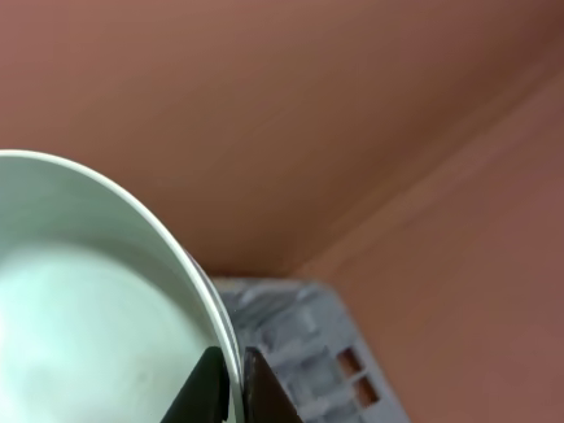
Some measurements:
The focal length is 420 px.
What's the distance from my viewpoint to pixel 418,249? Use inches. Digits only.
18.6
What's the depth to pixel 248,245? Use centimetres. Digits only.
45.2
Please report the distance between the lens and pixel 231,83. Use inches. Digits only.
10.0
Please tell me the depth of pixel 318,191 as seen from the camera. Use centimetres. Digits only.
42.9
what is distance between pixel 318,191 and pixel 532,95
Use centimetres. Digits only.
22.2
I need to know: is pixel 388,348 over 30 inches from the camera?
no
